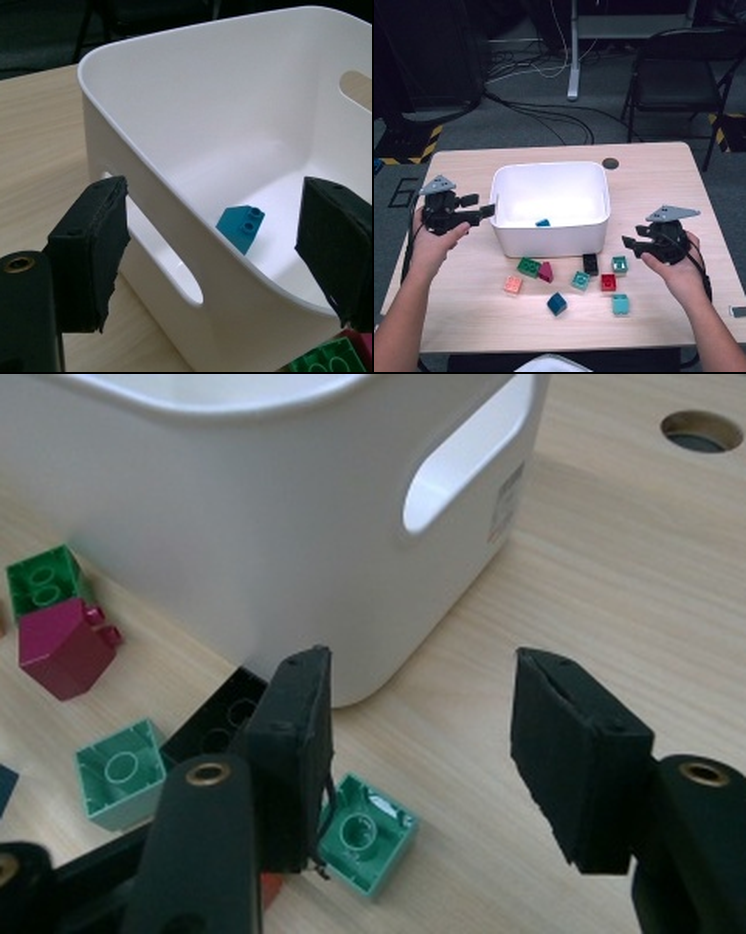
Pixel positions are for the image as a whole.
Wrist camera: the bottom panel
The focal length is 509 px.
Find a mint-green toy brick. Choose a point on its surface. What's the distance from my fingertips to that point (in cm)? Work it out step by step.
Where the fingertips would meet: pixel (419, 683), depth ≈ 11.2 cm
Mint-green toy brick: pixel (367, 835), depth ≈ 18.8 cm
Ahead = object depth - fingertip depth = 18.8 - 11.2 = 7.6 cm
Right of the fingertips ≈ -1.3 cm
Down from the fingertips ≈ 6.1 cm
Distance = sqrt(ahead^2 + right^2 + down^2) = sqrt(7.6^2 + (-1.3)^2 + 6.1^2) = 9.8 cm
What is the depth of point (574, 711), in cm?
7.6
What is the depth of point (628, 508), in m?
0.29
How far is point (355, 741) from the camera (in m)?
0.22
